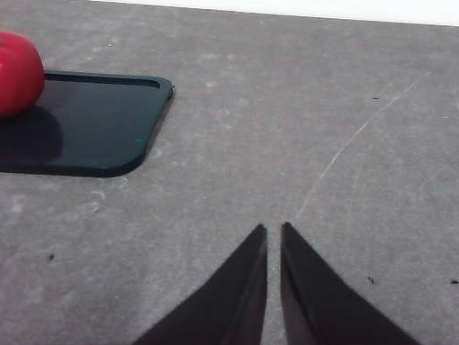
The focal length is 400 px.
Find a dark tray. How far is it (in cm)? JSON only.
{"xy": [91, 122], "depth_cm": 36.5}
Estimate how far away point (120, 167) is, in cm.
31.2
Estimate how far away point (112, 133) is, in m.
0.35
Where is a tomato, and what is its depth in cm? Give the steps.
Pixel: (9, 65)
Edges: (10, 31), (10, 115)
Size in pixels = 115 - 31 = 84 px
Physical size: about 7.4 cm
Distance = focal length * physical size / size in pixels = 400 * 7.4 / 84 = 35.2 cm
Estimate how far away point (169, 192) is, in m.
0.30
